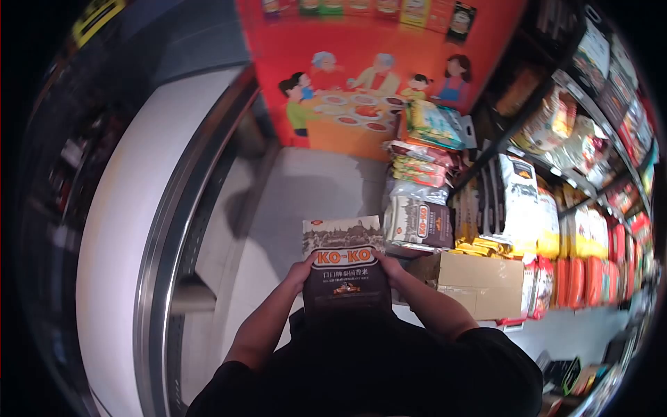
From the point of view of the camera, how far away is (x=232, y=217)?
5.239 feet

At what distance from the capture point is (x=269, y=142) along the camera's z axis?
1837 mm

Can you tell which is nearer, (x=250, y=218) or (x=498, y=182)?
(x=498, y=182)

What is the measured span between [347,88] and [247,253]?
1.430 metres

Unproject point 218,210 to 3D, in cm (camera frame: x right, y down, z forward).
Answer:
(-104.7, -0.9, 157.7)

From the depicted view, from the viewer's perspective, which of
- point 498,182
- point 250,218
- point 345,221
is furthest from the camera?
point 250,218

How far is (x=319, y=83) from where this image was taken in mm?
1201

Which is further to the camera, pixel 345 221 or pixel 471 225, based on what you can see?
pixel 471 225

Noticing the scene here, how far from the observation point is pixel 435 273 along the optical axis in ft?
3.002

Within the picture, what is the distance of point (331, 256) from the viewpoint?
0.649 meters

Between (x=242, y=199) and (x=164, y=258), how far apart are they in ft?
3.312

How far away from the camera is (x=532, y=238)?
99.2 centimetres

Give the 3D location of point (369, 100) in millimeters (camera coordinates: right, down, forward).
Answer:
(174, -733, 1271)

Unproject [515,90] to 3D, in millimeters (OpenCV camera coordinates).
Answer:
(831, -581, 639)

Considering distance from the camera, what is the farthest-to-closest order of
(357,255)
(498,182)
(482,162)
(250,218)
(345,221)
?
1. (250,218)
2. (482,162)
3. (498,182)
4. (345,221)
5. (357,255)

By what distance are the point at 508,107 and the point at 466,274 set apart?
2.789 feet

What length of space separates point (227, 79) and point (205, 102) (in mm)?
183

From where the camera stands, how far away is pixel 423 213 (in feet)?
4.112

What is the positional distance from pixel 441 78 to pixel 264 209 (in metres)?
1.627

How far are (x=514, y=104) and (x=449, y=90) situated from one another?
0.457 metres

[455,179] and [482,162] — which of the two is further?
[455,179]

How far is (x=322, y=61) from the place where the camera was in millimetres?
1026

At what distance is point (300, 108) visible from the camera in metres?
1.433
